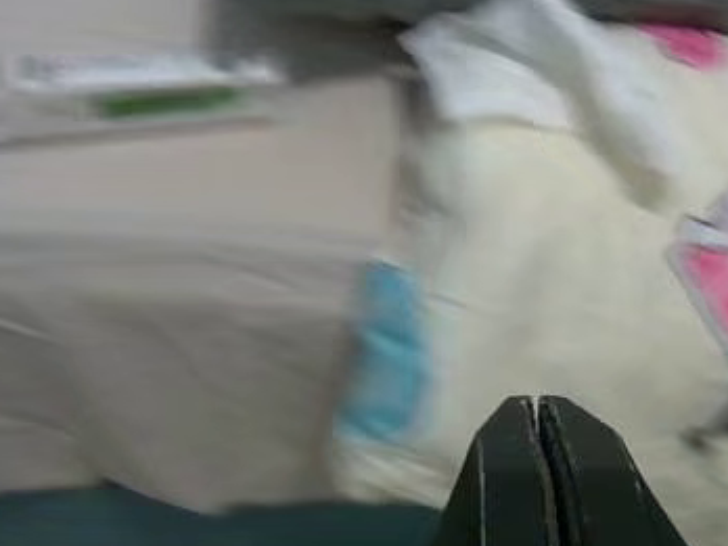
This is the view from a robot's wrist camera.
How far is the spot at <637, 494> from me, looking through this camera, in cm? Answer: Roughly 8.1 cm from the viewpoint.
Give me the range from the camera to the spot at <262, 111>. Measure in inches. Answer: Maybe 20.2 in.
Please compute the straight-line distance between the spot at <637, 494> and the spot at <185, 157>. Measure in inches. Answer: About 17.4 in.
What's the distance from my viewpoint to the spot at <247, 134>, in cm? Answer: I'd say 50.8 cm.
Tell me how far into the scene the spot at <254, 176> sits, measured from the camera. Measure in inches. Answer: About 19.3 in from the camera.
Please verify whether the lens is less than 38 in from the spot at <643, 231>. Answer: yes
